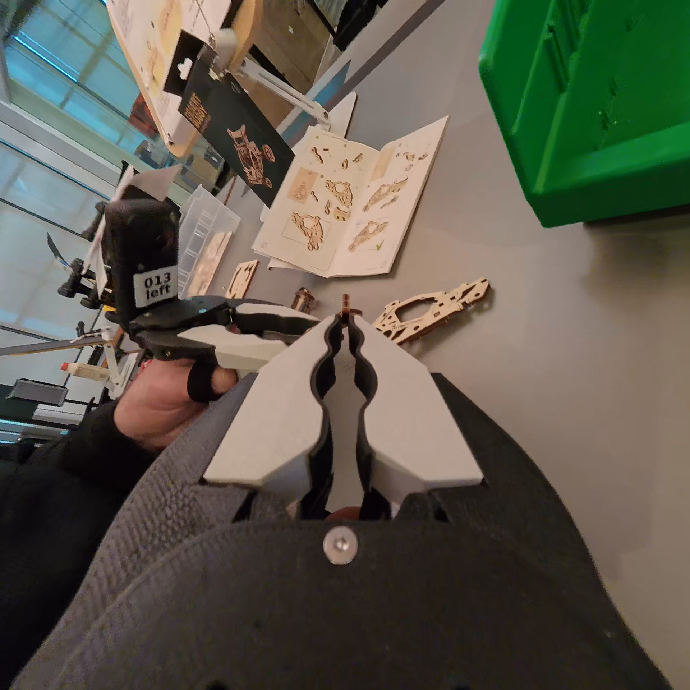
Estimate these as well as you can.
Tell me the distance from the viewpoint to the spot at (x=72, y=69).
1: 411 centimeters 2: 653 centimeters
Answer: 1
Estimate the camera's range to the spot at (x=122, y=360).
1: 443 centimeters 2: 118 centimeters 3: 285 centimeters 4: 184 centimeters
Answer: 2
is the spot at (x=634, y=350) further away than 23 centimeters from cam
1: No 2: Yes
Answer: 1
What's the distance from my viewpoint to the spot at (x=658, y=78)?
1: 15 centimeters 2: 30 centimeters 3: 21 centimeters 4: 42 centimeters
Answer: 1
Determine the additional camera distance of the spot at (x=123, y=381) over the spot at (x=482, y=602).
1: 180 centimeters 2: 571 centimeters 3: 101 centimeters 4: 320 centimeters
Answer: 3
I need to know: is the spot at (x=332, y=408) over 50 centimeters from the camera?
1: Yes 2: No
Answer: 2
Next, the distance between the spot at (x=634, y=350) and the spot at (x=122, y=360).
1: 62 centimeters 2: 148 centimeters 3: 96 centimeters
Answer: 2
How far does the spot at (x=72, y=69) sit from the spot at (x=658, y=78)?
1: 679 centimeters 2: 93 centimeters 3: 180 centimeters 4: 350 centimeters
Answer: 1
